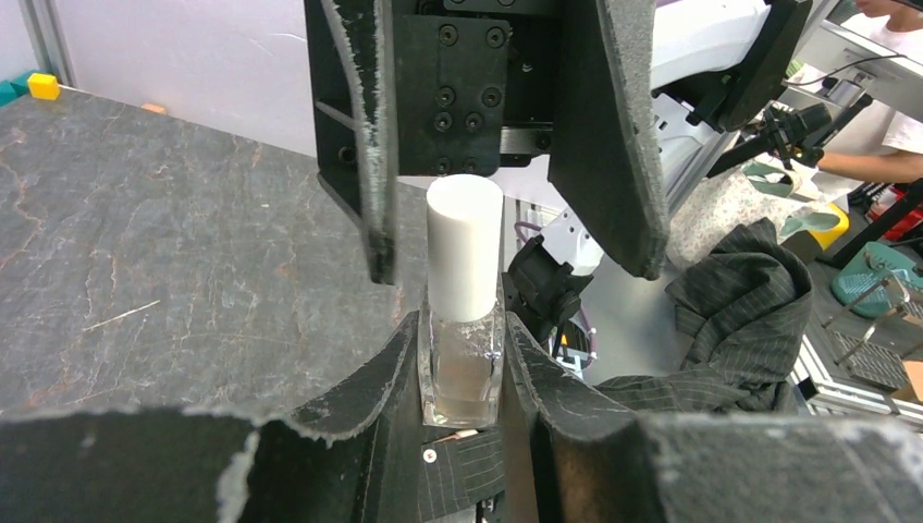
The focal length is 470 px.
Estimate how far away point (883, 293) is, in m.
2.254
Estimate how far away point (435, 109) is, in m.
0.153
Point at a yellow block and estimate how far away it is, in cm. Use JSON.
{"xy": [42, 82], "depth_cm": 66.5}
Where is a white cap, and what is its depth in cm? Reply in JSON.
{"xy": [463, 195], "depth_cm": 9.4}
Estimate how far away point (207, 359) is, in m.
0.475
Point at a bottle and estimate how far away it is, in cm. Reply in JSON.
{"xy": [463, 320], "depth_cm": 11.1}
